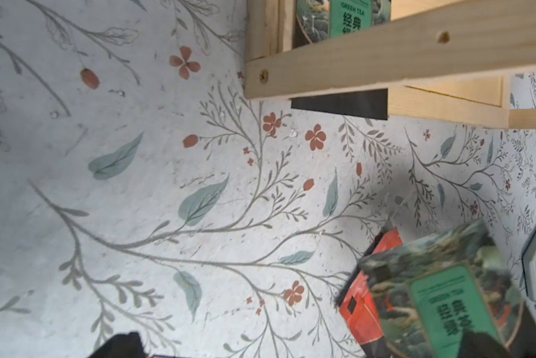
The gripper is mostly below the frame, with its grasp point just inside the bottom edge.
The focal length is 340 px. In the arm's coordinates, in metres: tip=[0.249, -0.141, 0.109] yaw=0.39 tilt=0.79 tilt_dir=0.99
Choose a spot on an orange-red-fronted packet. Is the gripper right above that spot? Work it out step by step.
Orange-red-fronted packet: pixel (358, 310)
Spot straight below the gripper: (175, 258)
Error right in the picture: about 0.133 m
Error up in the picture: about -0.063 m
Picture right, in the arm's axes = (cos(yaw), sin(yaw)) = (cos(0.39), sin(0.39)) = (0.925, 0.380)
Picture up, in the arm's axes = (-sin(yaw), cos(yaw)) = (-0.380, 0.925)
Move = error right * picture right + error up * picture up = 0.133 * (0.925, 0.380) + (-0.063) * (-0.380, 0.925) = (0.147, -0.008) m
Goal = tip + move = (0.249, -0.141) + (0.147, -0.008) = (0.396, -0.149) m
Length of the move = sqrt(0.147^2 + (-0.008)^2) = 0.147 m
Lined up (within 0.02 m)? 0.147 >= 0.02, so no
